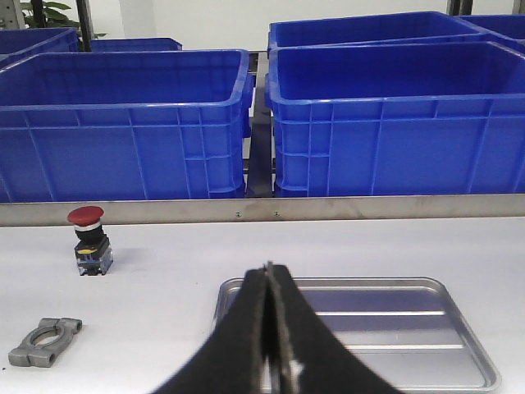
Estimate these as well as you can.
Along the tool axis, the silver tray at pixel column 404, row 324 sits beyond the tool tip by 22 cm.
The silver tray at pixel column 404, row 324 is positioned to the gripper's right.
